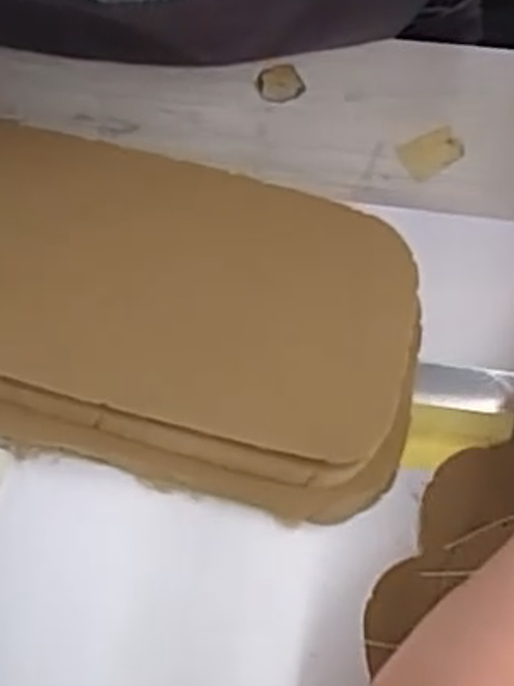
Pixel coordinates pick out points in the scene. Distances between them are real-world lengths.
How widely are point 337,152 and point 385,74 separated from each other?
0.138 ft

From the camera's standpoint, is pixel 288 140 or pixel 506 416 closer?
pixel 506 416

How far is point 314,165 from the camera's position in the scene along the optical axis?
41.4 centimetres

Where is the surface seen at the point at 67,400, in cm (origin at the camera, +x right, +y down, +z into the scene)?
(-6.8, 2.1, 34.1)

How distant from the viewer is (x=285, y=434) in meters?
0.335

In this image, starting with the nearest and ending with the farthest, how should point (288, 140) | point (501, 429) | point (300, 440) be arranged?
1. point (300, 440)
2. point (501, 429)
3. point (288, 140)

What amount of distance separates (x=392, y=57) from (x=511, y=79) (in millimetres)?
52

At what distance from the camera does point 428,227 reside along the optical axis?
401 millimetres

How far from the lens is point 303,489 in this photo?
0.348 metres

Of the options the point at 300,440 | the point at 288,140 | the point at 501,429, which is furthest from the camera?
the point at 288,140

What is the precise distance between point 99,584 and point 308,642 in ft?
0.253

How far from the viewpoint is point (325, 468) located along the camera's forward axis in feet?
1.115

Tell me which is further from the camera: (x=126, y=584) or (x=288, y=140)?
(x=288, y=140)

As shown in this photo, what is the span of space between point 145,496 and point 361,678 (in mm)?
98

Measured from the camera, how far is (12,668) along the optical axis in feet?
1.116

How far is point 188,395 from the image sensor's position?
33.4 centimetres

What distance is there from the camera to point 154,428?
13.24 inches

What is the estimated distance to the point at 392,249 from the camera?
355 mm

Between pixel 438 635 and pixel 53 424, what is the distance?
147mm

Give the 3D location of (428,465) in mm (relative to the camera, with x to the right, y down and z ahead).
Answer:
(62, 45, 367)

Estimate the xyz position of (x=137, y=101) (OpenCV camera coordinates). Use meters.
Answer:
(-0.052, -0.104, 0.412)

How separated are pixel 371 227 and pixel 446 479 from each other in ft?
0.315
